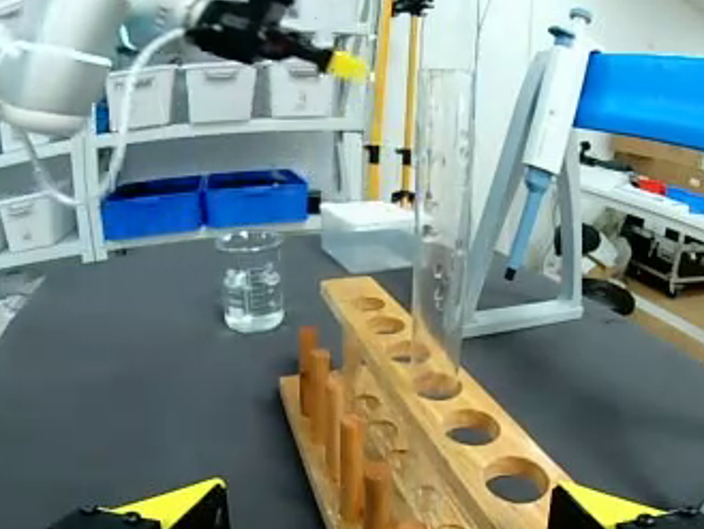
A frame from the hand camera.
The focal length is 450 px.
1. camera to the spot at pixel (189, 335) distance pls
A) 25.7 cm B) 10.1 cm C) 41.0 cm D) 16.1 cm
C
2. I want the depth gap: how far behind the spot at pixel (311, 294) is the spot at pixel (80, 183)?
A) 24.1 cm B) 104.1 cm C) 216.3 cm D) 50.1 cm
B
3. Judging from the image, how far is the spot at pixel (80, 183) from the spot at pixel (311, 294)?
A) 105.8 cm B) 151.8 cm C) 51.4 cm D) 73.7 cm
B
4. Estimate how far from the lens the spot at pixel (262, 416) is.
A) 29.4 cm B) 7.5 cm C) 58.4 cm D) 14.8 cm
A
5. Distance from the spot at pixel (41, 506) to the spot at pixel (189, 335)?
A) 10.5 cm B) 7.1 cm C) 15.5 cm D) 22.9 cm
D
6. Which is at a greater distance from the camera, the spot at pixel (531, 35) or the spot at pixel (418, 395)?
A) the spot at pixel (418, 395) B) the spot at pixel (531, 35)
B
